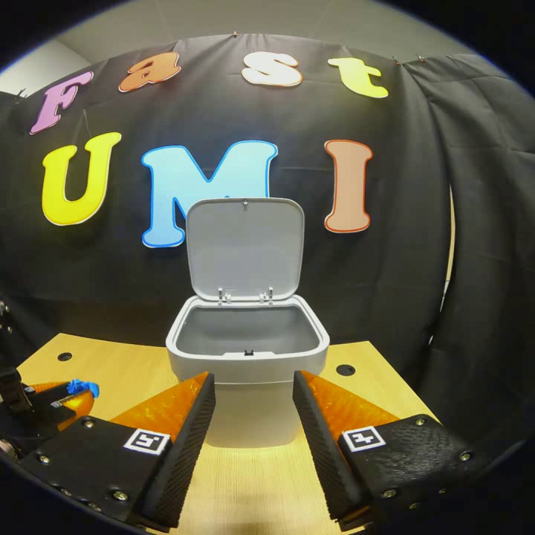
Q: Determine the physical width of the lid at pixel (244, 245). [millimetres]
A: Something like 184 mm.
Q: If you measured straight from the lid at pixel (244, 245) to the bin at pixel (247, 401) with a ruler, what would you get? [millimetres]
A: The distance is about 260 mm.
